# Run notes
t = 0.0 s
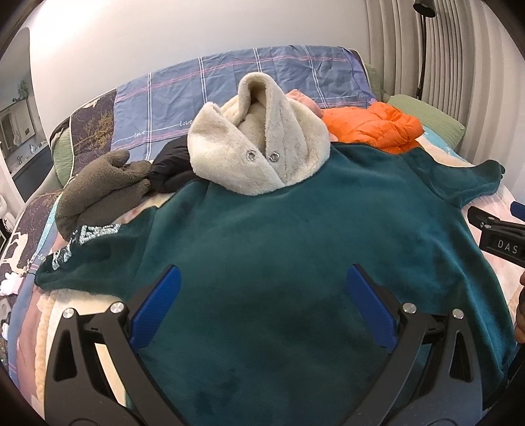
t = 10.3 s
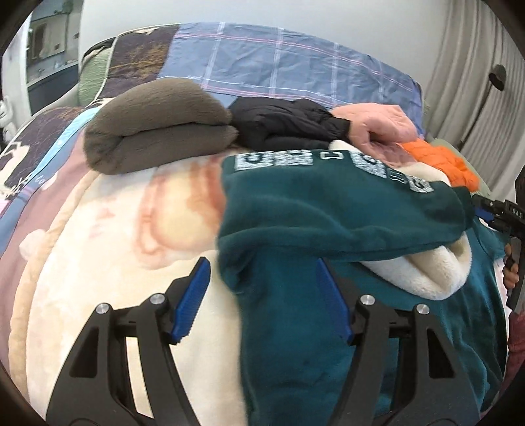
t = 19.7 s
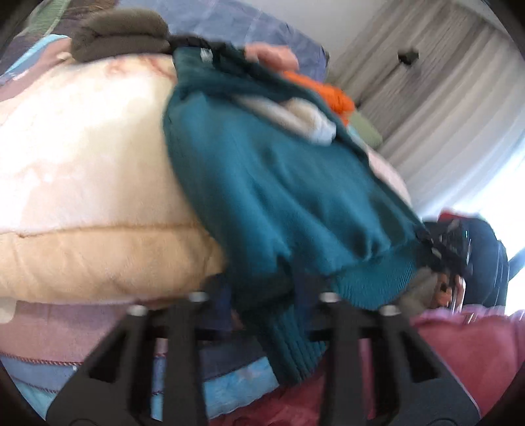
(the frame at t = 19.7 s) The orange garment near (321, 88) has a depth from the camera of 22.7in.
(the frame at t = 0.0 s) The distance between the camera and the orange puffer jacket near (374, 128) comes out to 14.1in.
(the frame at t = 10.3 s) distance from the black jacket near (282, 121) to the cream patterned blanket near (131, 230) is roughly 11.2in
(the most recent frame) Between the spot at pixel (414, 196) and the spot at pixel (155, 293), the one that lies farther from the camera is the spot at pixel (414, 196).
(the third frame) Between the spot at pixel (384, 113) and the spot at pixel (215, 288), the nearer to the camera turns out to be the spot at pixel (215, 288).
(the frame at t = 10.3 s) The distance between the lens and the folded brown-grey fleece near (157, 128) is 10.3in.
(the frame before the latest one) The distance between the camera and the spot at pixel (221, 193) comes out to 10.0in.
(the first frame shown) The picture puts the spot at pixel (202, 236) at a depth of 11.0in.
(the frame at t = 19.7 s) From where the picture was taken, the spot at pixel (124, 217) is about 4.3in away.
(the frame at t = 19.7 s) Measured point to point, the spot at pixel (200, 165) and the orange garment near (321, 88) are 24.8in apart.
